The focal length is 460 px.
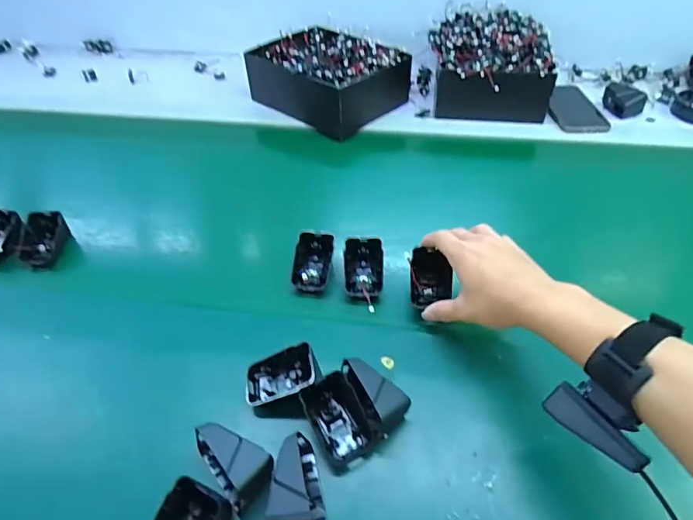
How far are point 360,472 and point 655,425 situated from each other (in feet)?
0.724

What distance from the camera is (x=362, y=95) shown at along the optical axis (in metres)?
0.724

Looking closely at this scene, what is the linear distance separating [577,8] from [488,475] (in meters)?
0.859

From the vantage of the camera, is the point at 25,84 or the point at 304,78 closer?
the point at 304,78

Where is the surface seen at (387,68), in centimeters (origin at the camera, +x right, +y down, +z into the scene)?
(6.7, -31.0, 73.7)

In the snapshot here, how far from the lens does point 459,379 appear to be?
43.4 centimetres

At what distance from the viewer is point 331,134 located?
0.728 metres

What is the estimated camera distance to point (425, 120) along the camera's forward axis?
78.6cm

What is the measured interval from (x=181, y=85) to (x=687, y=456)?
0.962m

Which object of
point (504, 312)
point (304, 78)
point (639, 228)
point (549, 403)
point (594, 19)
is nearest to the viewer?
point (549, 403)

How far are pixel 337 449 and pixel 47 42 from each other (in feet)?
3.657

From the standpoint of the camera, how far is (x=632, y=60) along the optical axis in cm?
86.8

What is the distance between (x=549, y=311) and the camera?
34.7cm

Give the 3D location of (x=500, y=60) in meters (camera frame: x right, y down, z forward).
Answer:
(0.242, -0.312, 0.713)

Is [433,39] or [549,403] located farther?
[433,39]

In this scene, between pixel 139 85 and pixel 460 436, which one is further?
pixel 139 85

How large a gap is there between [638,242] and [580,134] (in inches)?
26.80

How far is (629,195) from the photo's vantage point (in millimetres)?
1205

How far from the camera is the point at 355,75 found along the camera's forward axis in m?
0.748

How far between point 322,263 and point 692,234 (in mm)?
1076

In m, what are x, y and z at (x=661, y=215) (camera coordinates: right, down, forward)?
(0.812, -0.114, 1.175)

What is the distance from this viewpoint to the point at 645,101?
77.2 cm

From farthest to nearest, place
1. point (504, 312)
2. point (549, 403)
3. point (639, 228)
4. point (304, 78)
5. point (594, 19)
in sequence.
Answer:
point (639, 228), point (594, 19), point (304, 78), point (504, 312), point (549, 403)
